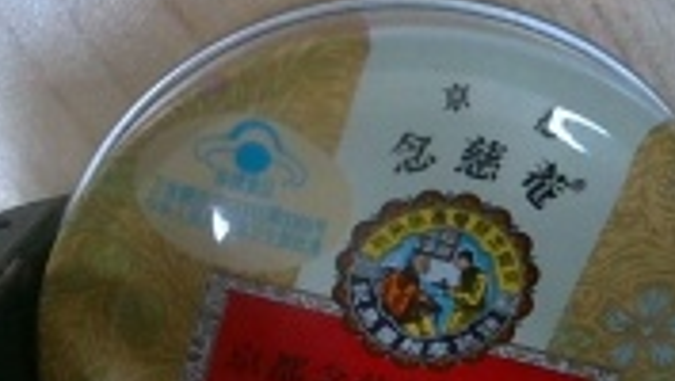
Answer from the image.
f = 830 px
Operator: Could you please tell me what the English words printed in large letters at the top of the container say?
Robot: Those are Chinese characters, not English words.
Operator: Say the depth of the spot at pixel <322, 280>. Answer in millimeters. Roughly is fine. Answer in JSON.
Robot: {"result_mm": 72}
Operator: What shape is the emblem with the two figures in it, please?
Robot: The emblem is round with a scalloped edge.
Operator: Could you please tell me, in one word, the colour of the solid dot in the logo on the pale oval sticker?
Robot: Blue
